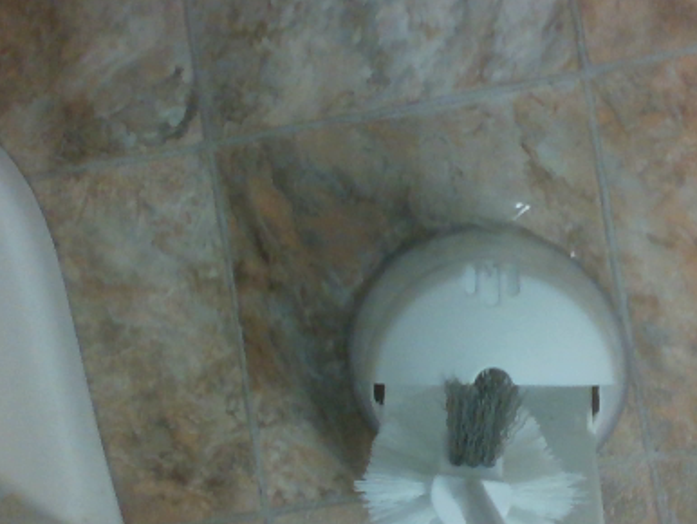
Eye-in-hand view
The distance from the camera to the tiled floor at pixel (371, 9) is 21.9 inches.
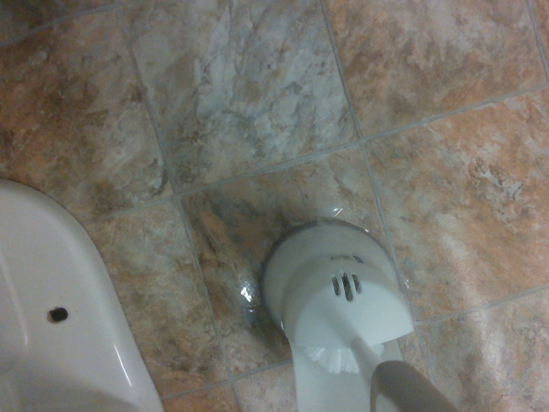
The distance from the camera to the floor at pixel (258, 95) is 20.1 inches.
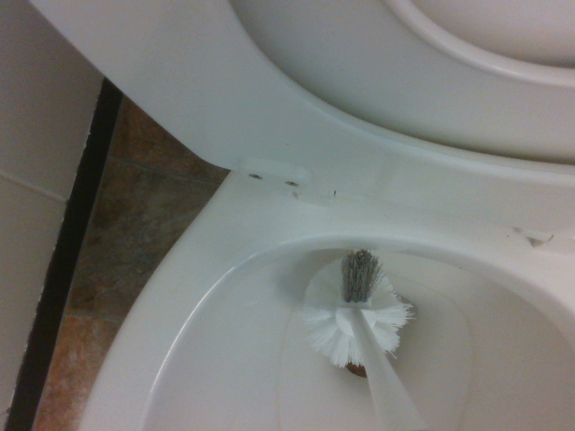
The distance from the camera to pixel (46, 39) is 23.0 inches.
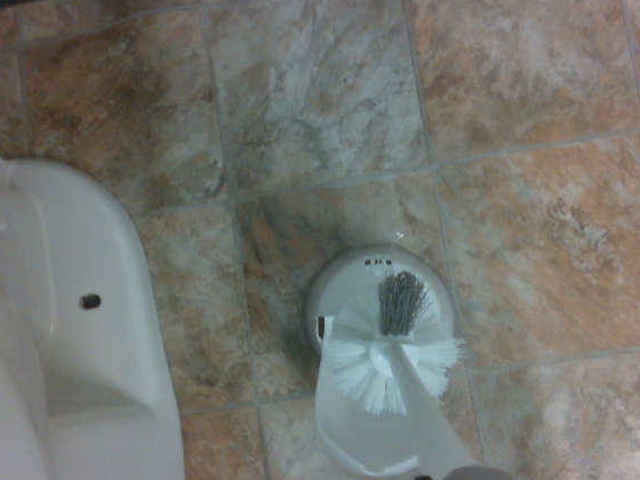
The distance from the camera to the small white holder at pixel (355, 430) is 18.6 inches.
